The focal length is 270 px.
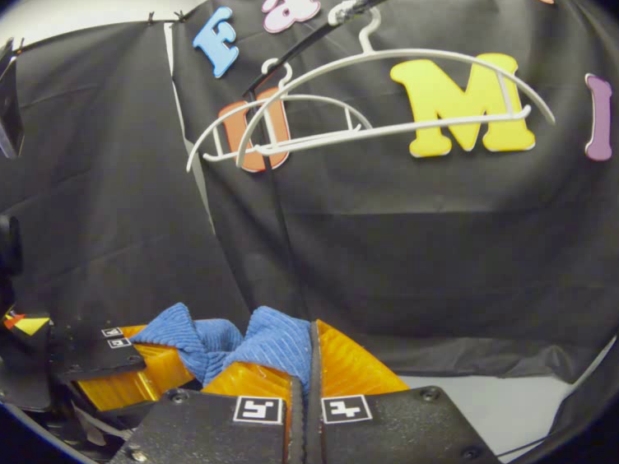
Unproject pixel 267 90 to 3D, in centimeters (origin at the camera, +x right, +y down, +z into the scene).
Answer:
(-14.1, -53.8, 76.1)

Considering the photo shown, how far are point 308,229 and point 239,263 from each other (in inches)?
18.04

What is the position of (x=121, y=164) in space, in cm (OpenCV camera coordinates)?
(-74.8, -29.8, 81.9)

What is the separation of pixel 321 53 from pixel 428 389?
0.874 metres

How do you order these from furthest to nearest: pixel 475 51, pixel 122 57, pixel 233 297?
pixel 233 297 > pixel 122 57 > pixel 475 51

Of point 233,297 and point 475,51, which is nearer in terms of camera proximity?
point 475,51

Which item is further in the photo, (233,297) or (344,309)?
(233,297)

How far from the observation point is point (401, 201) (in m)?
0.704

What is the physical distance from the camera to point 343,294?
0.932 metres

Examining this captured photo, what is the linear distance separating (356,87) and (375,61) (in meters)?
0.110

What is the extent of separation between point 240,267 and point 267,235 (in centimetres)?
27.9

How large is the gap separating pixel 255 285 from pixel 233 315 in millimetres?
217

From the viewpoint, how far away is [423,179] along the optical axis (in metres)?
0.652

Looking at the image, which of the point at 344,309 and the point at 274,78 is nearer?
the point at 274,78

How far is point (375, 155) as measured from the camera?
26.92 inches

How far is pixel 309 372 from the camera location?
0.314 ft

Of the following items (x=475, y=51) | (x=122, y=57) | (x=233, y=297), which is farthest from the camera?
(x=233, y=297)

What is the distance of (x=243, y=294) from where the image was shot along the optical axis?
123.2 centimetres

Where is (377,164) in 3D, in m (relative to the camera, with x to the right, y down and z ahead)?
(0.190, -0.210, 0.693)

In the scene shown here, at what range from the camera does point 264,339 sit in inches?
4.59

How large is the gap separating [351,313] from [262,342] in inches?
35.86

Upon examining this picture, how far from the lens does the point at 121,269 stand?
877mm

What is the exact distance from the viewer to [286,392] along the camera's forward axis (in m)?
0.081
